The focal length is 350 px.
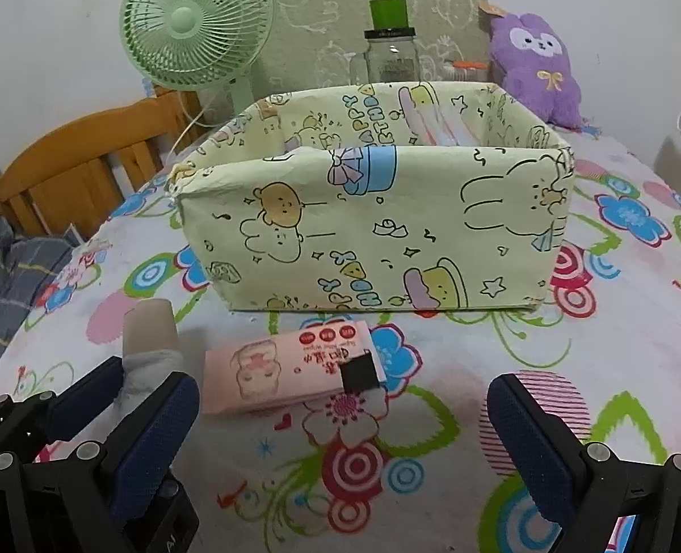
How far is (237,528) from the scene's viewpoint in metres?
0.116

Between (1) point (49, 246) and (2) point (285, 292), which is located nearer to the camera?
(2) point (285, 292)

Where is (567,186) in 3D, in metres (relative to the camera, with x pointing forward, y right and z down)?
(0.125, 0.099, -0.039)

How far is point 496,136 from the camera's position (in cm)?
21.4

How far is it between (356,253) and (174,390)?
0.104 m

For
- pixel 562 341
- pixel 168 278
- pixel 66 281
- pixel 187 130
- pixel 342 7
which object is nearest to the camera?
pixel 562 341

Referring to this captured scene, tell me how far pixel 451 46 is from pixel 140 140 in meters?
0.640

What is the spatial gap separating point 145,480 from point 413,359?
13.6 centimetres

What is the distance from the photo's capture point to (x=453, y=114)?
24.2cm

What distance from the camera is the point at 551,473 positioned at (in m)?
0.063

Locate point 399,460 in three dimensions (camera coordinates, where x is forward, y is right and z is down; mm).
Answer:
(134, 25, 79)

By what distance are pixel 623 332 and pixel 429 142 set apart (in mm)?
200

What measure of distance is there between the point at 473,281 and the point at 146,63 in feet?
1.575

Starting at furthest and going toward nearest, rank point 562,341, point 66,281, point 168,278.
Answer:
1. point 66,281
2. point 168,278
3. point 562,341

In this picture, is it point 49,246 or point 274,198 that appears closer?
point 274,198

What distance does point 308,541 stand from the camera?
0.110 m

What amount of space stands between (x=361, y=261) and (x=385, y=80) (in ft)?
1.188

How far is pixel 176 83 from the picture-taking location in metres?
0.383

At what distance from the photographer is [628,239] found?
0.692 feet

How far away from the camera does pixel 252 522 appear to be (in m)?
0.118

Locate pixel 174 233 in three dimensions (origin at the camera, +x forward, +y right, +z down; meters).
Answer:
(0.311, -0.161, -0.041)

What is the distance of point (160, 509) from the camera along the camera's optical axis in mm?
71

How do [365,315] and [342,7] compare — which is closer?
[365,315]
